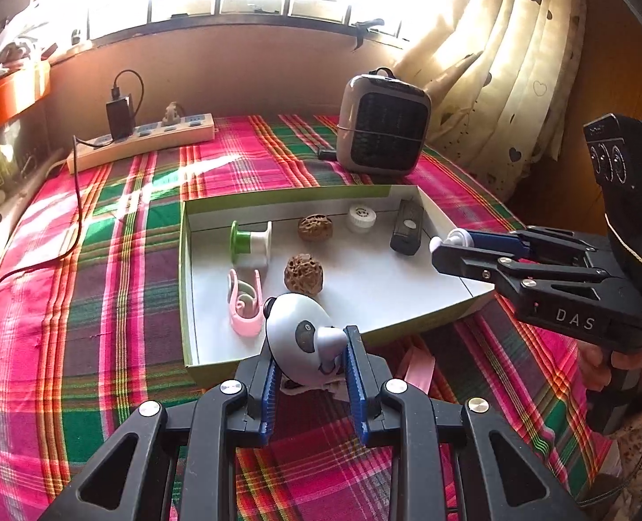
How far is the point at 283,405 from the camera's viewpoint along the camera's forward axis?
0.146 metres

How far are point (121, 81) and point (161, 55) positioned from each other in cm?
9.4

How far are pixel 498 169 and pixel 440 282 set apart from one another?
798 millimetres

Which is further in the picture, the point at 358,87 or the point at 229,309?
the point at 358,87

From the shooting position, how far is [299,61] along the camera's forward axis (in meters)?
0.463

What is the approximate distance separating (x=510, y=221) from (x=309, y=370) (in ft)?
1.392

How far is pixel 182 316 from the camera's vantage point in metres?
0.134

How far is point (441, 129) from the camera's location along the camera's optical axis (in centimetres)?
58.2

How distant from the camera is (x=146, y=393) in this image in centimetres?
13.0

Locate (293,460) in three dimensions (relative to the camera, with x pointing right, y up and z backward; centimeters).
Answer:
(-1.4, -11.2, -12.3)

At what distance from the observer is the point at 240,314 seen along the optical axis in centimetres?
16.8

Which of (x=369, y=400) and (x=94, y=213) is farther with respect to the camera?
(x=94, y=213)

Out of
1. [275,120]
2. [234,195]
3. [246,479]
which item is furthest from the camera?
[275,120]

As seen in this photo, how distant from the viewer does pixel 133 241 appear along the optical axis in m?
0.208

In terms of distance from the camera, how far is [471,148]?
2.189 ft

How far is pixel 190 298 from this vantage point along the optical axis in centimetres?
17.4

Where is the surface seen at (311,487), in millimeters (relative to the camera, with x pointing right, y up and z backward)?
(-4, -125, -113)

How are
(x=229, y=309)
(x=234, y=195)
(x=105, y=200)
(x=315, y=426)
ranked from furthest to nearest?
(x=105, y=200)
(x=234, y=195)
(x=229, y=309)
(x=315, y=426)

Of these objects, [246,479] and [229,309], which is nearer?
[246,479]

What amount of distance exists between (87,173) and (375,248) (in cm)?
41.5

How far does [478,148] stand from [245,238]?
2.496ft

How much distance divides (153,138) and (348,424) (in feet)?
1.398

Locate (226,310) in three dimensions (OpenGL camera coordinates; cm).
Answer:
(-6.6, -3.5, -18.0)
